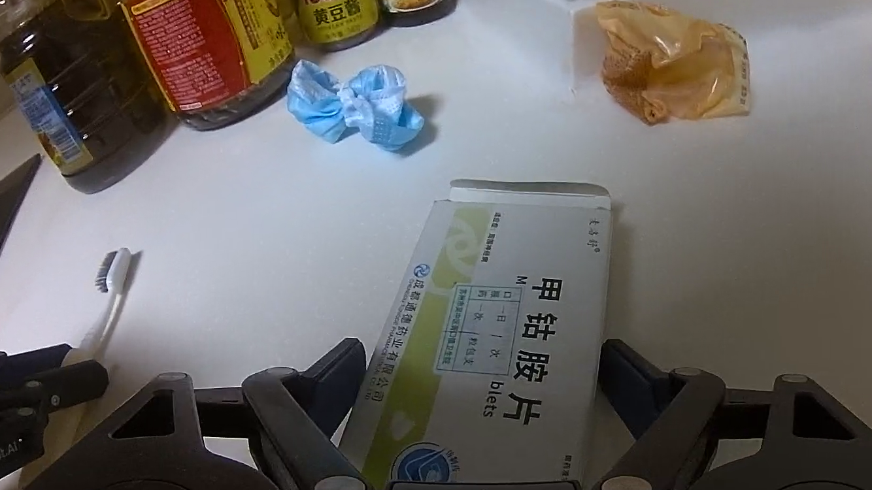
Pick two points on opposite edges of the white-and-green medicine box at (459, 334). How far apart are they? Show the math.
True size: about 6.3 cm
Opposite edges: (384, 328), (600, 346)
Apparent size = sqrt((600 - 384)^2 + (346 - 328)^2) = 217 px
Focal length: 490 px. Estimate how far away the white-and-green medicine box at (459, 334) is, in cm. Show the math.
Depth = focal length * true size / apparent size = 490 * 6.3 / 217 = 14.2 cm
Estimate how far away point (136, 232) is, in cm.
26.0
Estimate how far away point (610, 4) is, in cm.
24.2
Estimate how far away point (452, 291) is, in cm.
14.9
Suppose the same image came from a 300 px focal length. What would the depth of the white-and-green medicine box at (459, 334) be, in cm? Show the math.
Depth = focal length * true size / apparent size = 300 * 6.3 / 217 = 8.7 cm
